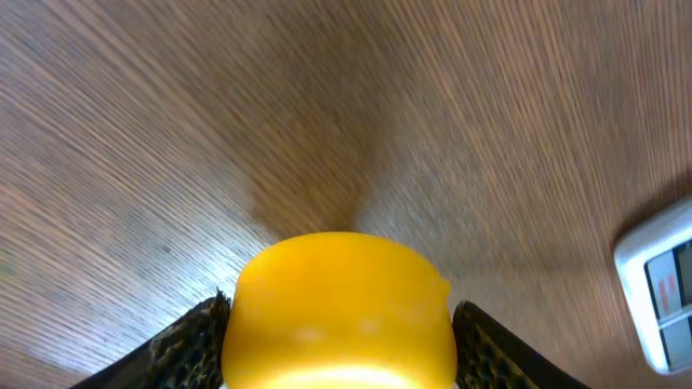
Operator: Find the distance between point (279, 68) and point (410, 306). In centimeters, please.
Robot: 7.7 cm
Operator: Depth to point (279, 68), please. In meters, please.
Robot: 0.106 m
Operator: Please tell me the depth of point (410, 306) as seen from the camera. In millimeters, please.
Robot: 81 mm
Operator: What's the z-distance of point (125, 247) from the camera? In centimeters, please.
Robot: 12.1 cm
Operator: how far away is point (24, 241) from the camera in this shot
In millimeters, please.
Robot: 112 mm
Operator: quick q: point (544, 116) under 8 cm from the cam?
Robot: no
